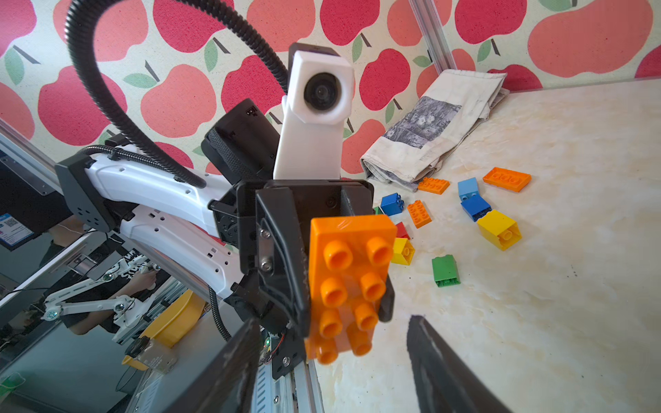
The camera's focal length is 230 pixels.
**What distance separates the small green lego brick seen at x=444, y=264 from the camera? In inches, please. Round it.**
14 inches.

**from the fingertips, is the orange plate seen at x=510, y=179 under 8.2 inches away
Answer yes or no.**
No.

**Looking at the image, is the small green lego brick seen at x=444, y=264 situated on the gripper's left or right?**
Right.

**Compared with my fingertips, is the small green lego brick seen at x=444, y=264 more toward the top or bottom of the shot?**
Top.

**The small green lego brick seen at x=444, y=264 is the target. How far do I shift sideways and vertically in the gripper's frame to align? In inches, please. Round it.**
Right 7 inches and down 6 inches.

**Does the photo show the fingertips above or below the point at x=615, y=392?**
Above.

